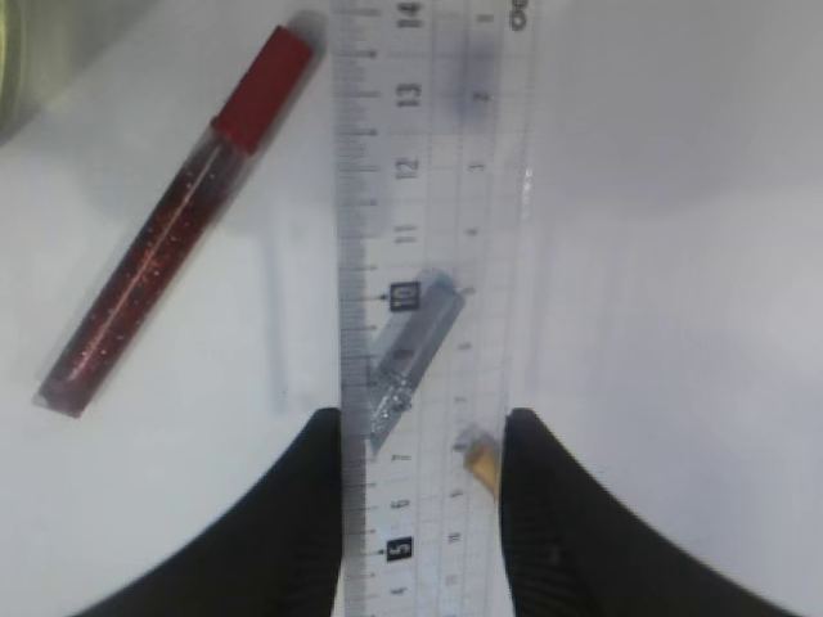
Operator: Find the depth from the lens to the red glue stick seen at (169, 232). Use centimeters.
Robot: Approx. 17.5 cm
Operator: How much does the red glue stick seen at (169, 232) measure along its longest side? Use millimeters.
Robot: Approx. 128 mm
